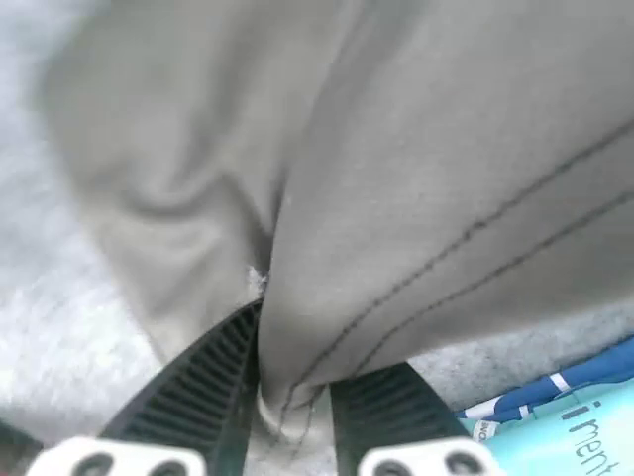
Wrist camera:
camera-to-spot at pixel [123, 168] distance (centimetres)	17.5
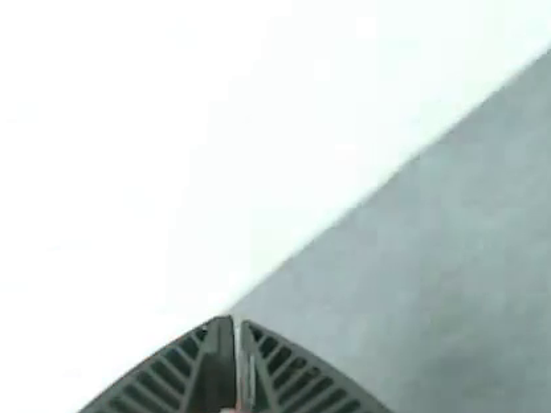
camera-to-spot at pixel [343, 82] distance (centimetres)	52.7
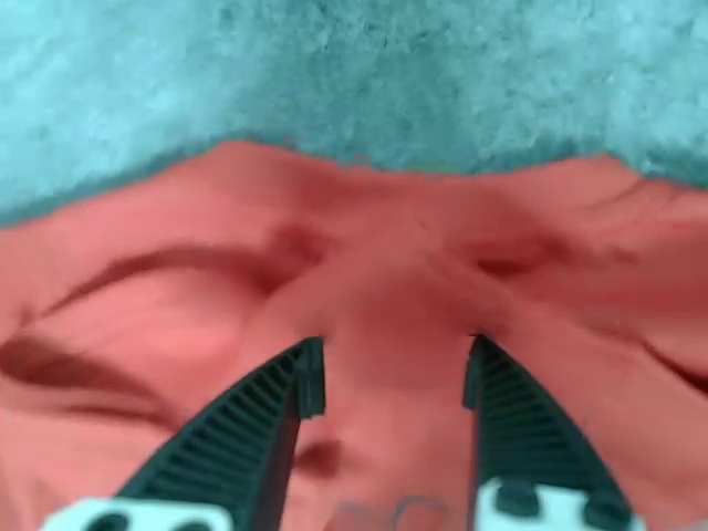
camera-to-spot at pixel [607, 19] distance (centimetres)	14.7
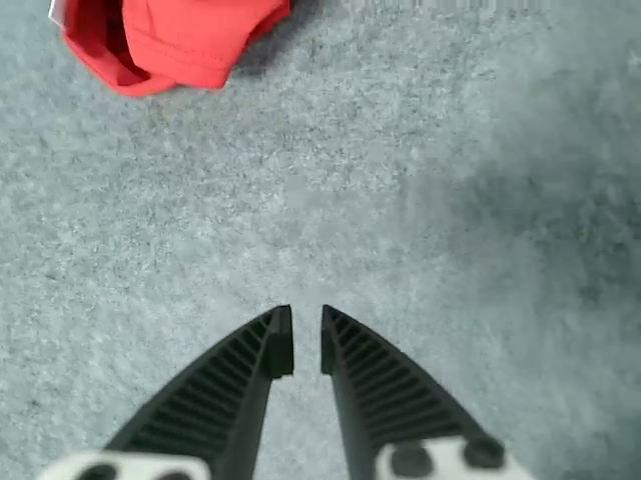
camera-to-spot at pixel [437, 59] distance (centimetres)	22.3
